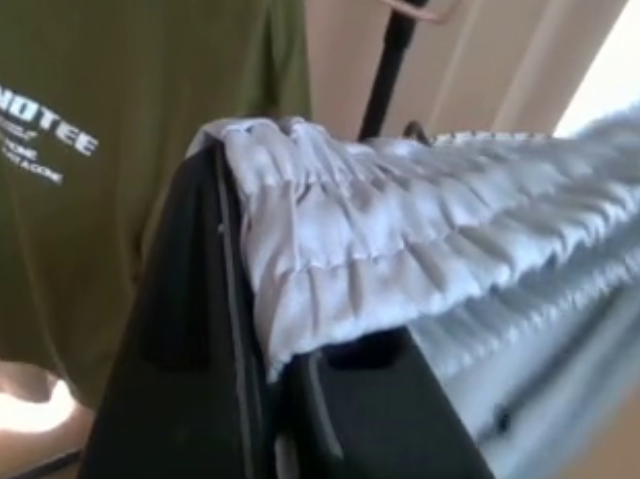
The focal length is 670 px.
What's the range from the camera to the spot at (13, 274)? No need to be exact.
Maybe 55 cm.

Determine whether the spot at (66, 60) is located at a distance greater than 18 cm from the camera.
Yes.

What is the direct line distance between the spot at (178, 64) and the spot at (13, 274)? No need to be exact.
Estimated: 32 cm.

